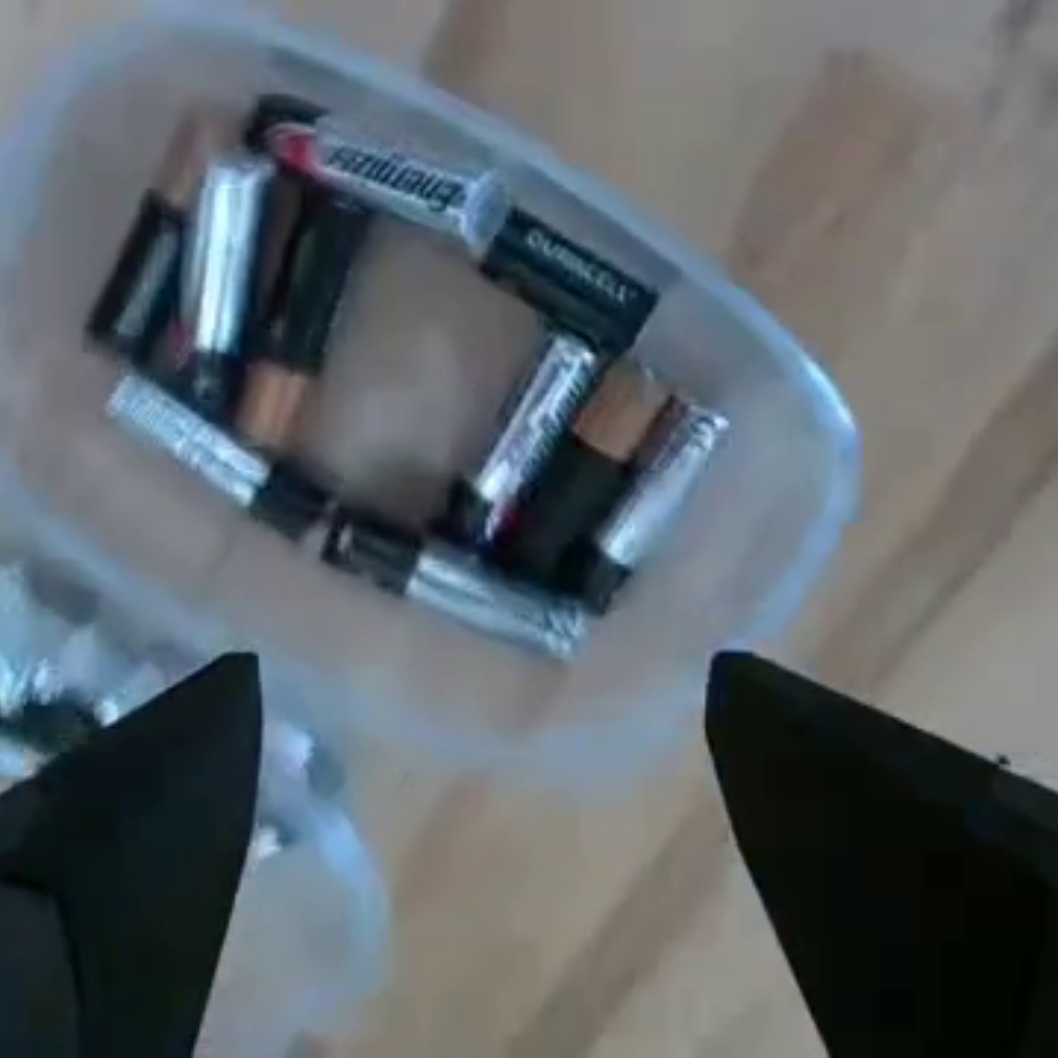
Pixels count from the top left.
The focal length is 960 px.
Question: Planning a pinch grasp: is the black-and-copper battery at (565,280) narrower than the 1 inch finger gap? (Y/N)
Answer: Y

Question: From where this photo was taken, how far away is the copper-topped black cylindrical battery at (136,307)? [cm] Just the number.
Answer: 20.0

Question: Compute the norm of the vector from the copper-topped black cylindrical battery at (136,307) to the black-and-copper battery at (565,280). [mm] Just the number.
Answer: 89

